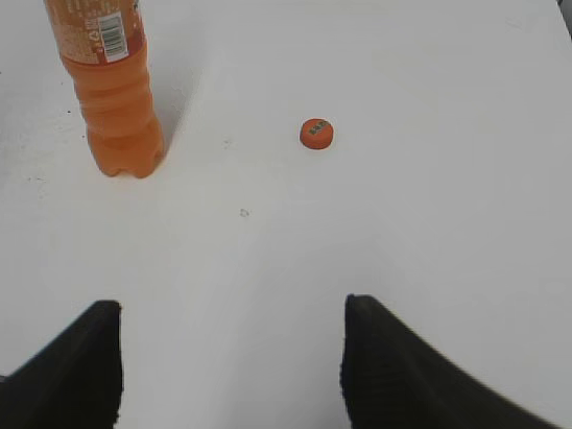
What's the image-vertical offset of the label at [97, 31] from the gripper's line in the wrist camera, in inches? Round it.
=> up 2
The orange cap is to the right of the end effector, true? Write 1 for yes and 0 for no.
=> 1
Is the orange cap beyond where the jaws end up after a 8 inches advance along their pointing direction? Write 1 for yes and 0 for no.
=> 1
Say whether the arm needs to shift left or right to align with the label at [97, 31].
=> left
Project the fingertip-to-label at [97, 31] vector onto the approach axis: how long is it, in inches? Round it.
=> 10
